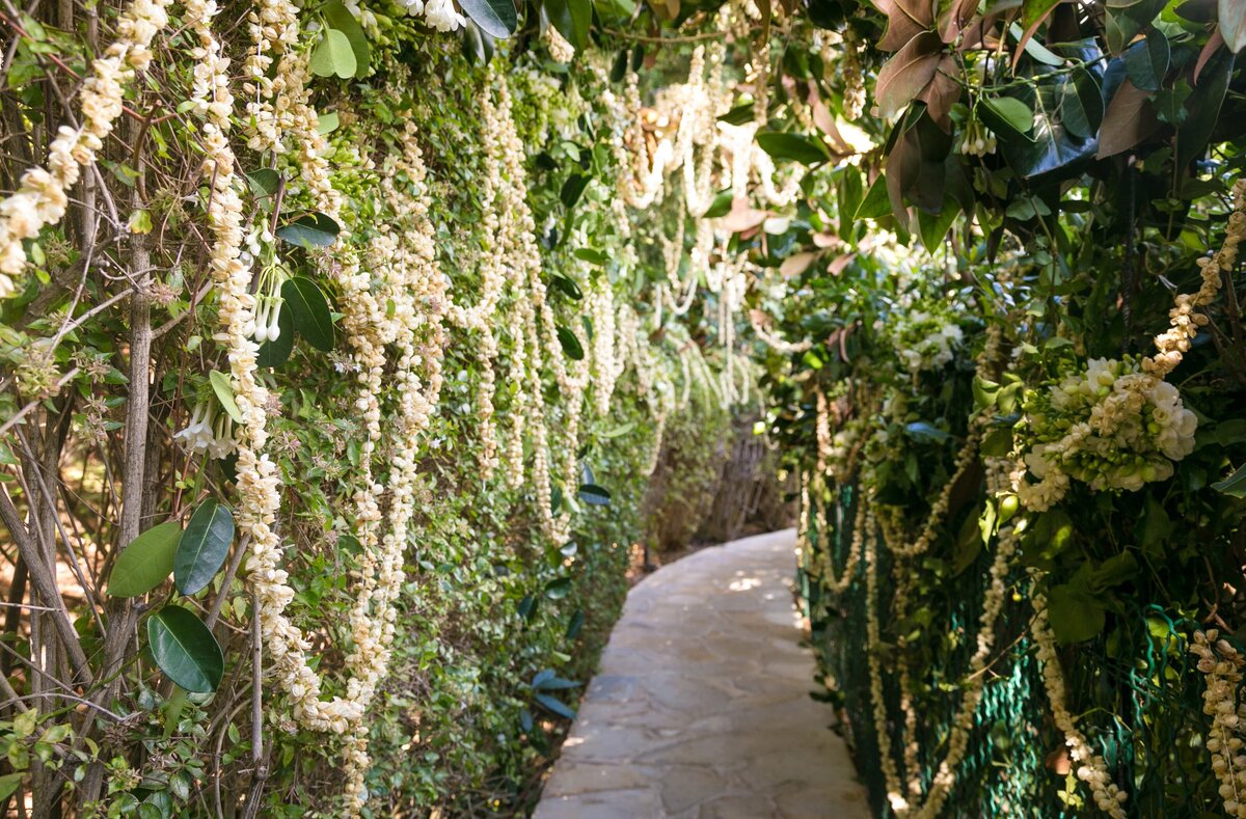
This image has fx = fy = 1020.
In the depth comparison of the flower garland located at (1065, 722) and the green leaf located at (201, 546), the closer one is the green leaf.
Of the spot at pixel (306, 59) and the spot at pixel (962, 194), the one with the larger depth is the spot at pixel (962, 194).
The spot at pixel (1108, 283) has a depth from the camera of one hundred sixty centimetres.
